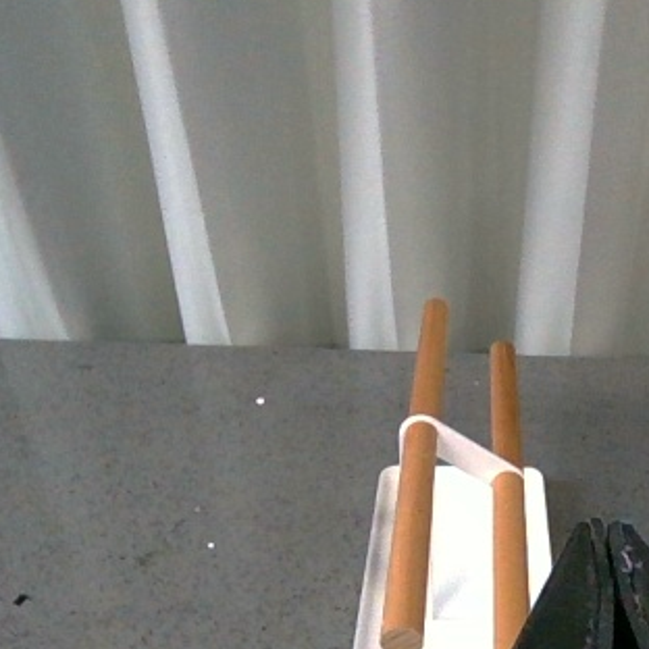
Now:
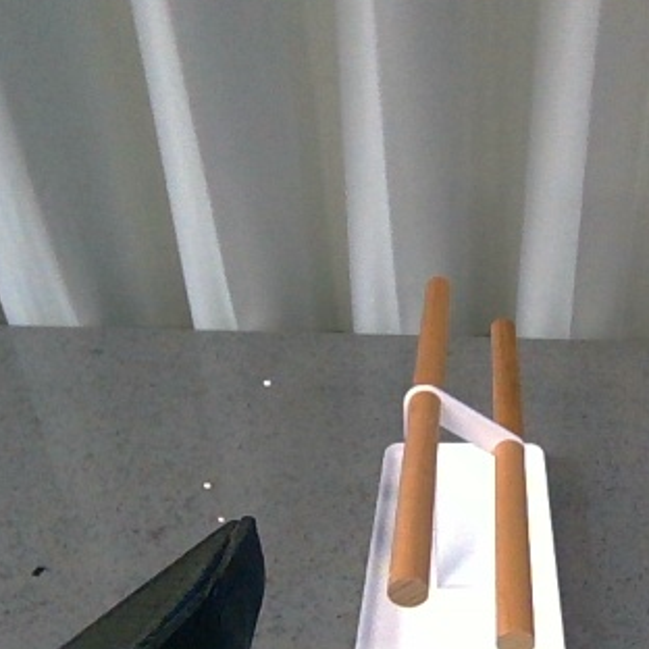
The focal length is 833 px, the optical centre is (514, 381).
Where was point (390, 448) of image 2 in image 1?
[385, 471]
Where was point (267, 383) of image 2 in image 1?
[260, 401]
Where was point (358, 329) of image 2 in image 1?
[354, 345]
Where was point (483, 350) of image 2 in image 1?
[482, 369]
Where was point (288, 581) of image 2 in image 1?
[278, 612]
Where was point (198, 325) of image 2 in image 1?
[190, 340]
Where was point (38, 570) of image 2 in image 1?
[20, 599]
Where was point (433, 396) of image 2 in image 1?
[430, 427]
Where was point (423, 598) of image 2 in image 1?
[417, 647]
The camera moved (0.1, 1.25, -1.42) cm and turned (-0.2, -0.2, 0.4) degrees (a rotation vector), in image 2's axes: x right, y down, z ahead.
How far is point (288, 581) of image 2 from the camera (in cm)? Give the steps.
In image 1: (278, 612)
Lens distortion: small
With the camera's turn undone = (278, 612) rotated by (0.2, 0.2, -0.4) degrees = (283, 610)
Disparity in y = 610 - 581 = 29 px
Pixels from centre = 610 - 381 = 229 px
Depth = (focal length * move down - pixels from centre * move ahead) / disparity = (833 * 1.25 - 229 * (-1.42)) / 29 = (1041.25 - (-325.18)) / 29 = 1366.43 / 29 = 47.1 cm
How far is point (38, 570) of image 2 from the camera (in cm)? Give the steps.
In image 1: (20, 599)
Lens distortion: small
With the camera's turn undone = (20, 599) rotated by (0.2, 0.2, -0.4) degrees = (26, 599)
Disparity in y = 599 - 570 = 29 px
Pixels from centre = 599 - 381 = 218 px
Depth = (focal length * move down - pixels from centre * move ahead) / disparity = (833 * 1.25 - 218 * (-1.42)) / 29 = (1041.25 - (-309.56)) / 29 = 1350.81 / 29 = 46.6 cm
